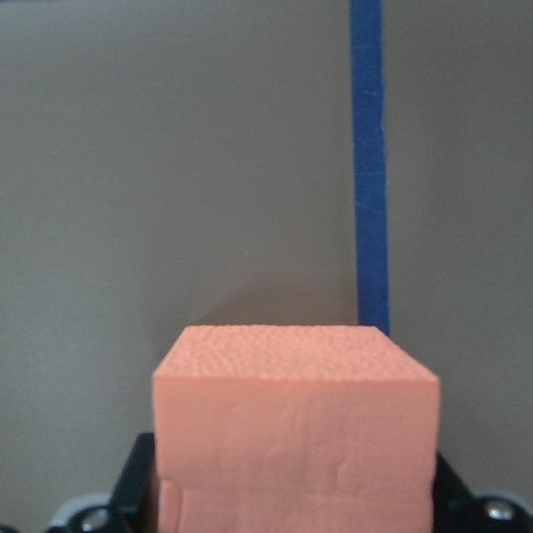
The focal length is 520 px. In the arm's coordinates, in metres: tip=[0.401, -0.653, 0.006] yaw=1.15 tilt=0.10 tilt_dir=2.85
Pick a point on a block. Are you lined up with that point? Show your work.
Block: at (295, 426)
Spot straight below the gripper: (277, 445)
Error right in the image ≈ 0.002 m
Error up in the image ≈ 0.025 m
Image right, in the arm's axes = (cos(yaw), sin(yaw)) = (cos(1.15), sin(1.15)) = (0.408, 0.913)
Image up, in the arm's axes = (-sin(yaw), cos(yaw)) = (-0.913, 0.408)
Move = error right × image right + error up × image up = 0.002 × (0.408, 0.913) + 0.025 × (-0.913, 0.408) = (-0.022, 0.012) m
Target = tip + move = (0.401, -0.653) + (-0.022, 0.012) = (0.379, -0.641) m
Distance to move = √((-0.022)² + 0.012²) = 0.025 m
Lined up (within 0.02 m)? 0.025 ≥ 0.02, so no
